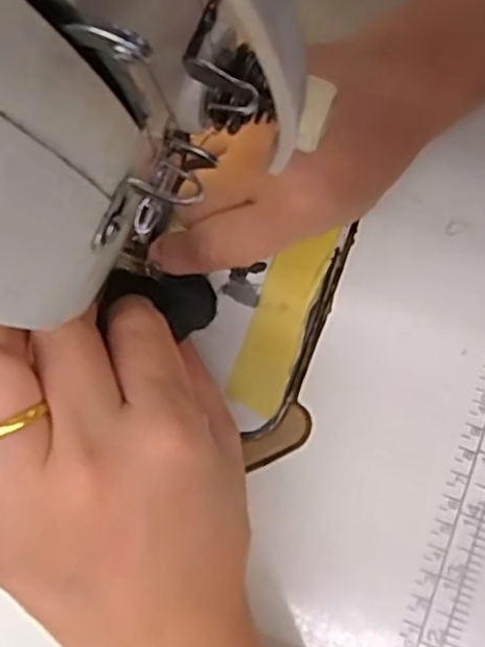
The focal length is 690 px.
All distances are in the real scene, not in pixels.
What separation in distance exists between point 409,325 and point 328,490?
7.7 centimetres

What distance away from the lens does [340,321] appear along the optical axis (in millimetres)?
297

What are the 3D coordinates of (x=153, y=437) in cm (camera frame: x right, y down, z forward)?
(-2.5, 3.1, 21.0)

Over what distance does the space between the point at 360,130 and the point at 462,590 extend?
186mm

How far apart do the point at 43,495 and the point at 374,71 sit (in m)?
0.18

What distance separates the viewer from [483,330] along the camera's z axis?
29.3 centimetres

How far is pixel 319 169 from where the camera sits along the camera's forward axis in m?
0.23

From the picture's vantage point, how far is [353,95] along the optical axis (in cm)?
24.5

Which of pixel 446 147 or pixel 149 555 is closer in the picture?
pixel 149 555

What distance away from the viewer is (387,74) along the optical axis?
247mm

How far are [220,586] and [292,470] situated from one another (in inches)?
2.89

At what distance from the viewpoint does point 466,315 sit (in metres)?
0.29

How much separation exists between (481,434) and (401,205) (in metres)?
0.10

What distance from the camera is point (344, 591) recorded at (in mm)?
291

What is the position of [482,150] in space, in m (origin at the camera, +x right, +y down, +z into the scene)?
(0.109, -0.079, 0.297)

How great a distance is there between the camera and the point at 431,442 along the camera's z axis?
0.29m

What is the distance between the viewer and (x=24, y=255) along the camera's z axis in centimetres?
12.1

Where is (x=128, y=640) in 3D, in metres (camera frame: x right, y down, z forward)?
(-0.033, 0.093, 0.226)

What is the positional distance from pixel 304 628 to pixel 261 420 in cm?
8.2

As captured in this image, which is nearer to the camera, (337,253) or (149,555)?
(149,555)
